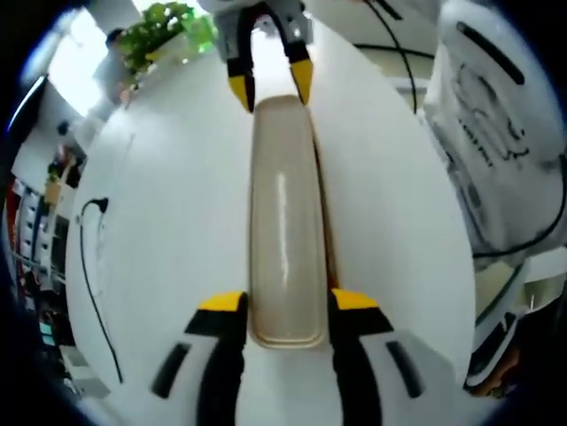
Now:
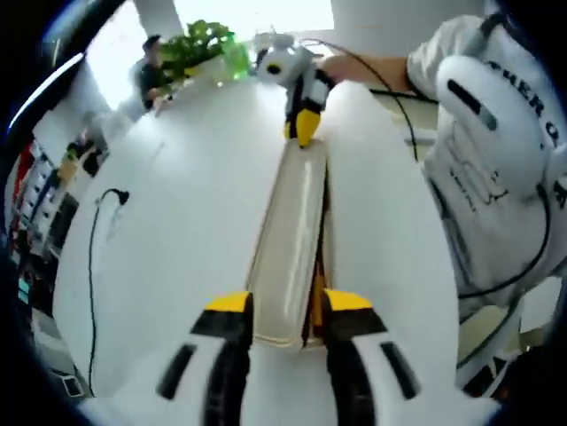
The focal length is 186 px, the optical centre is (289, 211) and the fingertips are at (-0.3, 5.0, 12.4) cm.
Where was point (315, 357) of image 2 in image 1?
[320, 353]
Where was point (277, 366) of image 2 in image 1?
[281, 363]
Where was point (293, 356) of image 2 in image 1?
[297, 353]
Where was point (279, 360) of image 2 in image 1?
[282, 358]
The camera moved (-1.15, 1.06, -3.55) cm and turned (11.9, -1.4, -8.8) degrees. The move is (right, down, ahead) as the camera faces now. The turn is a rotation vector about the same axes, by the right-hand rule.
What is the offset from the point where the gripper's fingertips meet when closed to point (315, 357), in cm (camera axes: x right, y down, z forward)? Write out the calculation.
In image 1: (320, 353)
Lens distortion: significant, but it mostly cancels in the depth
Corrected for the turn = (320, 353) rotated by (-11.9, 1.4, 8.8) degrees = (302, 432)
Shift in y = 432 - 357 = 75 px
Pixels from centre = 432 - 211 = 221 px
Depth = (focal length · move down - pixels from centre · move ahead) / shift = (186 · 1.06 - 221 · (-3.55)) / 75 = (197.16 - (-784.55)) / 75 = 981.71 / 75 = 13.1 cm
Right of the camera ≈ 2.4 cm
Down from the camera ≈ 13.4 cm
From the fingertips = (right, down, depth) - fingertips = (2.4, 13.4, 13.1) - (-0.3, 5.0, 12.4) = (2.7, 8.4, 0.7) cm
Between the fingers? no
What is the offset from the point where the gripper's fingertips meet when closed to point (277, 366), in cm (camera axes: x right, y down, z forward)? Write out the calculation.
In image 1: (281, 363)
Lens distortion: significant, but it mostly cancels in the depth
Corrected for the turn = (281, 363) rotated by (-11.9, 1.4, 8.8) degrees = (252, 438)
Shift in y = 438 - 366 = 72 px
Pixels from centre = 438 - 211 = 227 px
Depth = (focal length · move down - pixels from centre · move ahead) / shift = (186 · 1.06 - 227 · (-3.55)) / 72 = (197.16 - (-805.85)) / 72 = 1003.01 / 72 = 13.9 cm
Right of the camera ≈ -1.2 cm
Down from the camera ≈ 15.6 cm
From the fingertips = (right, down, depth) - fingertips = (-1.2, 15.6, 13.9) - (-0.3, 5.0, 12.4) = (-0.9, 10.6, 1.5) cm
Between the fingers? no
